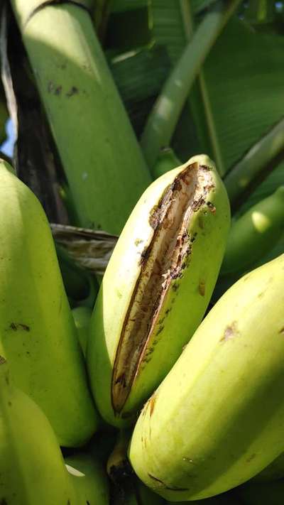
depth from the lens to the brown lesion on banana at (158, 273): 17.8 in
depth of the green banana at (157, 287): 17.8 in
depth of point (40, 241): 17.3 in
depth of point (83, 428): 18.4 in
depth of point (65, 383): 17.9 in
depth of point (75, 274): 21.9 in
